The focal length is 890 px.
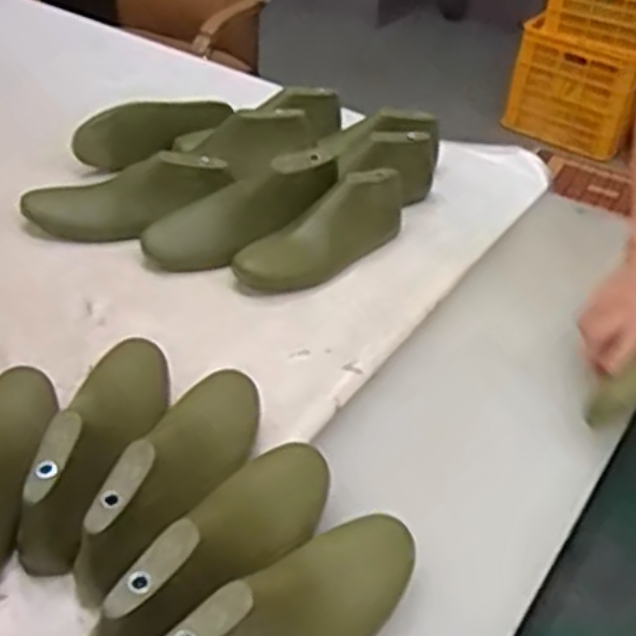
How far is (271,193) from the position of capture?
1072 millimetres

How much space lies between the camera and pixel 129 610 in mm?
613

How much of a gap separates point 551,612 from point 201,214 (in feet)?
1.886

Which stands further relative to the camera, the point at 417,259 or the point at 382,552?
the point at 417,259

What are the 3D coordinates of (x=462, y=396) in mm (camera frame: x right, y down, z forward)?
(149, 81, 938)

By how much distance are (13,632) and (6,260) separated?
48.3cm

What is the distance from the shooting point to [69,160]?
1.180 m

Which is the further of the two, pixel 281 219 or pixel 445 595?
pixel 281 219

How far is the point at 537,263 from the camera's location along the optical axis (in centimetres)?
113.9

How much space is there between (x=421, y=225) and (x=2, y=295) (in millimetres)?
538

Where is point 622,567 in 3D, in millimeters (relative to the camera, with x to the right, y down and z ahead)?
(278, 228, 844)

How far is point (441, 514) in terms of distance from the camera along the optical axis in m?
0.835

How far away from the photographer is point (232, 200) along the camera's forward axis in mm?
1057

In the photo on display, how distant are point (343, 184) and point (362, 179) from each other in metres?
0.027

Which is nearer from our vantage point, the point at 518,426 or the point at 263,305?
the point at 518,426

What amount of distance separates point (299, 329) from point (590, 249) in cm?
42.1

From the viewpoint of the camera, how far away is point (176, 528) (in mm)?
654

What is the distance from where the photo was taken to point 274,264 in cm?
105.8

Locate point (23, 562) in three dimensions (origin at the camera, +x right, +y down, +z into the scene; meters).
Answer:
(-0.238, 0.197, 0.715)

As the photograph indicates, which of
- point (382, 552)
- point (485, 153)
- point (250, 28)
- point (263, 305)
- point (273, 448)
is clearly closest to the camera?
point (382, 552)

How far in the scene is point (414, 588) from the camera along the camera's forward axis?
738 millimetres

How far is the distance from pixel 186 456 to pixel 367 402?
227mm

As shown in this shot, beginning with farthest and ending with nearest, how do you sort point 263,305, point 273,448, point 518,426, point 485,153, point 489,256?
point 485,153 → point 489,256 → point 263,305 → point 518,426 → point 273,448
